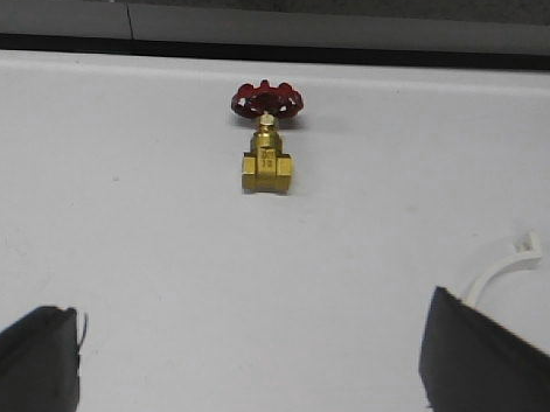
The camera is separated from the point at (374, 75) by 46.9 centimeters.
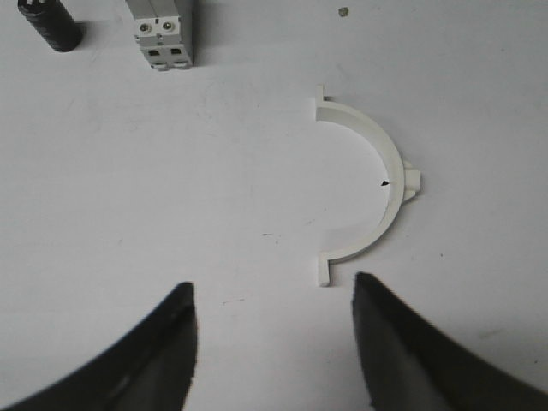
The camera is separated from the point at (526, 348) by 27.6 centimeters.
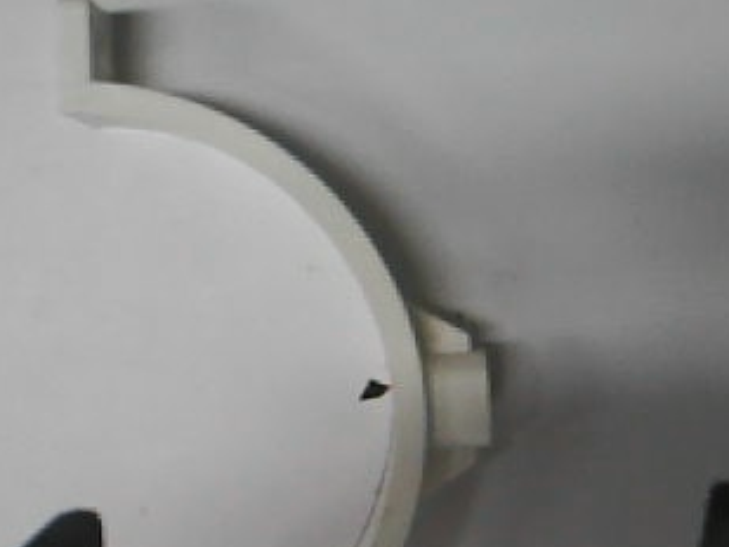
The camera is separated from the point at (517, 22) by 22.3 centimeters.
